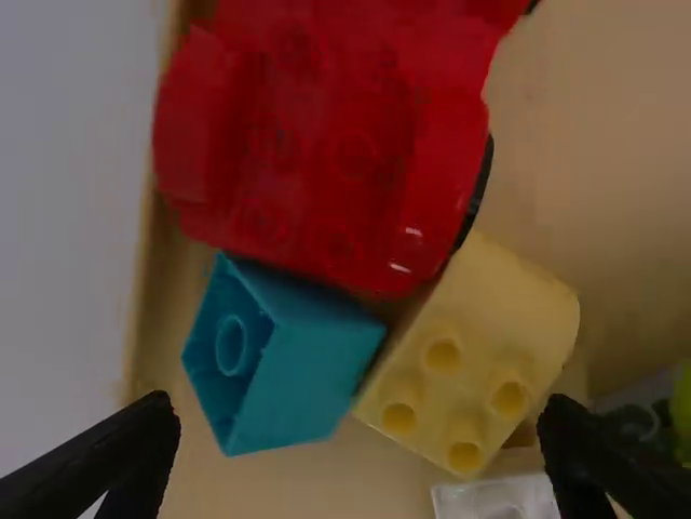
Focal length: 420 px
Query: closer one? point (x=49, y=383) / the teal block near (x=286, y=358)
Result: teal block near (x=286, y=358)
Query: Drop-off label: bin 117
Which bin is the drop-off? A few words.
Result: Bin 117
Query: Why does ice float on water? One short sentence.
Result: Ice floats because it is less dense than liquid water.
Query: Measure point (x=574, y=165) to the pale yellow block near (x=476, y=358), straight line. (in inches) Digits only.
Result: 2.0
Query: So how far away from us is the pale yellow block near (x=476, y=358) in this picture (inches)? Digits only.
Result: 3.6
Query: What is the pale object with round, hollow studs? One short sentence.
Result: It is a toy building brick.
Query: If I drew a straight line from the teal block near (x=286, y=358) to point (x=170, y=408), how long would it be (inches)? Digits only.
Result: 1.2
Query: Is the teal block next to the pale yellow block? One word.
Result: Yes
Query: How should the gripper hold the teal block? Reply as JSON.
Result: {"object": "teal block", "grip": "two opposite flat sides", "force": "gentle but firm"}
